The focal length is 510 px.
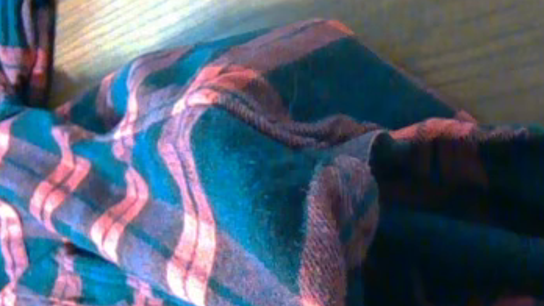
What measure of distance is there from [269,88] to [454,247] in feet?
0.26

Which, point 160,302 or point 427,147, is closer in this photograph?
point 427,147

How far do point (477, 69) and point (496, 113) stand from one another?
1.7 centimetres

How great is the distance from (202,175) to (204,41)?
0.429 feet

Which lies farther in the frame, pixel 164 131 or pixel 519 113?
pixel 164 131

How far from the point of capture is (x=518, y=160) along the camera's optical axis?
5.76 inches

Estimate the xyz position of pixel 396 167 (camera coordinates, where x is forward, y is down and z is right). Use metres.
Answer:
(0.157, 0.005, 0.040)

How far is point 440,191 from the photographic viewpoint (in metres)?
0.16

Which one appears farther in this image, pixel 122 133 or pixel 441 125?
pixel 122 133

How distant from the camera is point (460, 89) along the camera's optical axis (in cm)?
17.7

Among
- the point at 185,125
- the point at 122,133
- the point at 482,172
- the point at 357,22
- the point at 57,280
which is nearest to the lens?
the point at 482,172

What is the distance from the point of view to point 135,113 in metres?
0.25

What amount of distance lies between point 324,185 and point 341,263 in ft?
0.08

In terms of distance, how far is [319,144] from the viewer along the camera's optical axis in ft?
0.54

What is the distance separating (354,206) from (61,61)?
12.85 inches

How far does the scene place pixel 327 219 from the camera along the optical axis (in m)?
0.12

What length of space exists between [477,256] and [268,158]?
7.0 centimetres

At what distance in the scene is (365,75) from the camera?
0.589ft

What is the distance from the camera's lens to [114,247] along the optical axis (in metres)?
0.24

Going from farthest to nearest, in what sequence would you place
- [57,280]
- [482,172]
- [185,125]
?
[57,280], [185,125], [482,172]

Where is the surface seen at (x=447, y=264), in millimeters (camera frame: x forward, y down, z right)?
(149, 34, 54)

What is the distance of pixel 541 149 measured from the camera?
142 mm

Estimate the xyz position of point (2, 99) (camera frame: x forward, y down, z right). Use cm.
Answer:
(39.1, -3.8, -19.2)
